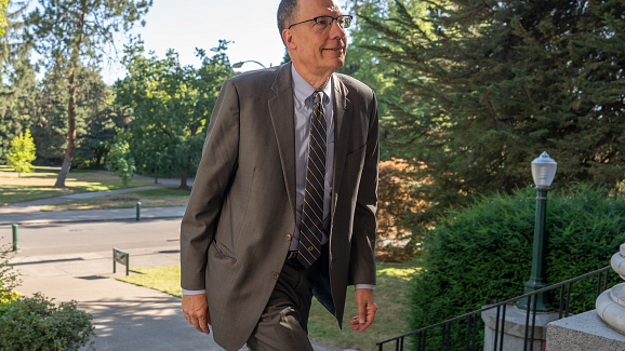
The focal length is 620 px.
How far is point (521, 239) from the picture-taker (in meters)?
7.00

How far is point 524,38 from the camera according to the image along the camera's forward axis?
11.1 m

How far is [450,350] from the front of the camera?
748 cm

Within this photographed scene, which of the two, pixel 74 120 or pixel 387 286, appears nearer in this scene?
pixel 387 286

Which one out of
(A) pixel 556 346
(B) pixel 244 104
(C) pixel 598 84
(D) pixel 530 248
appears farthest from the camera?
(C) pixel 598 84

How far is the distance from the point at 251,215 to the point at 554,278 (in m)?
4.99

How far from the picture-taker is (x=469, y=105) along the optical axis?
1155 cm

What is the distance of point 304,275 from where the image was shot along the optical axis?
9.19ft

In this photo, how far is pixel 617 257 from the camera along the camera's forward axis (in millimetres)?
3695

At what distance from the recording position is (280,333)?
2.57 metres

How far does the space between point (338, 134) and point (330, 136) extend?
1.6 inches

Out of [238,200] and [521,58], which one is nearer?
[238,200]

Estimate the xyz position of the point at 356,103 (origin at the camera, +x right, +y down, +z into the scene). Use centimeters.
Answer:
(21, -35, 301)

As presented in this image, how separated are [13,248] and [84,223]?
8.31 metres

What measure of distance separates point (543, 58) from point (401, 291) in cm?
527

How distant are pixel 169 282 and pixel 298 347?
11.0 meters

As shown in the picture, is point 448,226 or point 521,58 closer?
point 448,226

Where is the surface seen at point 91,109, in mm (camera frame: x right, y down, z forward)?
(-20143, -5996, 56842)

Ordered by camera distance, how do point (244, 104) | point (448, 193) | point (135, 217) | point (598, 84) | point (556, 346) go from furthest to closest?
point (135, 217) → point (448, 193) → point (598, 84) → point (556, 346) → point (244, 104)

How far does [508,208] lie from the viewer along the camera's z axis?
7434 mm

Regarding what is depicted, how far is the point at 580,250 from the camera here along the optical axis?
653cm

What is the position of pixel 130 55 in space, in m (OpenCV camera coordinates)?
(-11.58, -7.61, 39.82)

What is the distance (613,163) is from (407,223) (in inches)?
160
